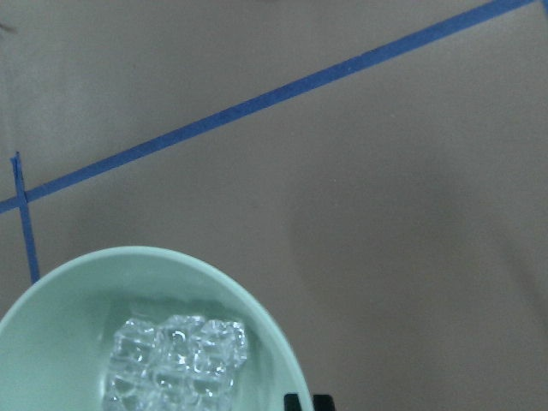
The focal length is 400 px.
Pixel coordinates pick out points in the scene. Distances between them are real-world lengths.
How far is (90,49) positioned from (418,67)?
0.838ft

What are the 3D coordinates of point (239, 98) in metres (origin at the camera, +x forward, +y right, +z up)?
(0.278, -0.025, 0.074)

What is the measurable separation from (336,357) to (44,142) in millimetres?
289

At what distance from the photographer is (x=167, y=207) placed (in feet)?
0.955

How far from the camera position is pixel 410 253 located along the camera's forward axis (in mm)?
237

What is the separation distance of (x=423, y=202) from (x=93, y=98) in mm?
262

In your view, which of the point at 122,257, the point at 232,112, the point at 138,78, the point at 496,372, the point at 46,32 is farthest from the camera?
the point at 46,32

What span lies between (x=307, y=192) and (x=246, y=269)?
6.7 cm

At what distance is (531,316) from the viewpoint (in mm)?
215

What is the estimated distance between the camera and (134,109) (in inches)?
12.02

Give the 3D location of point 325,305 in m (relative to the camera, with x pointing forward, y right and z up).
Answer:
(0.251, 0.032, -0.064)

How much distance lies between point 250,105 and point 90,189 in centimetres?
14.7

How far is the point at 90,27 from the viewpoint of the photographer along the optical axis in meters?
0.324

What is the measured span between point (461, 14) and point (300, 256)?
17.6 centimetres

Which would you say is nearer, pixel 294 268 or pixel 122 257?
pixel 122 257

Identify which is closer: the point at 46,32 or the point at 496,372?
the point at 496,372

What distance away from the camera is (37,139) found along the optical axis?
1.102 feet

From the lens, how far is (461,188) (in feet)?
0.754

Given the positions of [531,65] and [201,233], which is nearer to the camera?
[531,65]

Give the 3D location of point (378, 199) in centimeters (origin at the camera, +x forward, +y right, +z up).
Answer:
(24.4, 6.3, 0.3)

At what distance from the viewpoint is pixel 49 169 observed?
330 millimetres

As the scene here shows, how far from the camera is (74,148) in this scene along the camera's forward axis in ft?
1.057

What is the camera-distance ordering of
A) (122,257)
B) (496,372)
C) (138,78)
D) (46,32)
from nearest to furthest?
(122,257)
(496,372)
(138,78)
(46,32)
